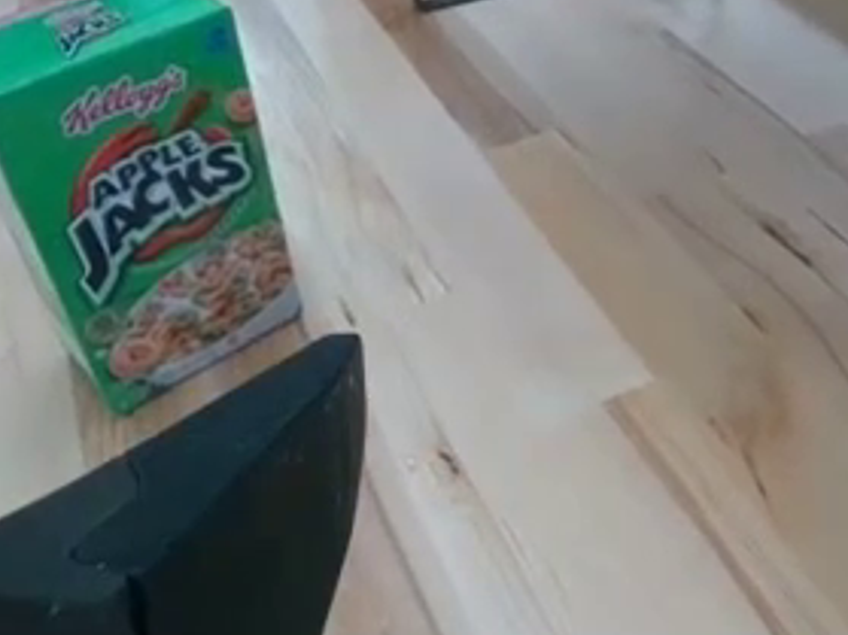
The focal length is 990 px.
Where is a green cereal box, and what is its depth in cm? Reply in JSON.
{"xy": [101, 89], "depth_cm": 26.4}
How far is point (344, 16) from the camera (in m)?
0.537
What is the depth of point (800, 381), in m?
0.324
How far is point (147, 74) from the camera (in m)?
0.270
